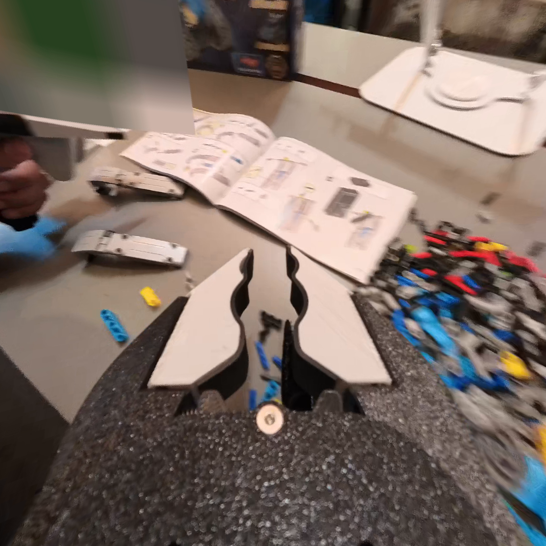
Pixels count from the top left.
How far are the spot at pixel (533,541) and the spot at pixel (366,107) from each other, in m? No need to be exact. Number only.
0.43
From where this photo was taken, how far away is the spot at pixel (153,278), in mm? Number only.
238
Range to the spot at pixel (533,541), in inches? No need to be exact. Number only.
5
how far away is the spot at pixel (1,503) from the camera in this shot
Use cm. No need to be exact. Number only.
15
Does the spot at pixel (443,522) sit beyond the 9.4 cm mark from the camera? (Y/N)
N
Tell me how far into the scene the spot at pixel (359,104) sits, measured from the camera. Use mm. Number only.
327
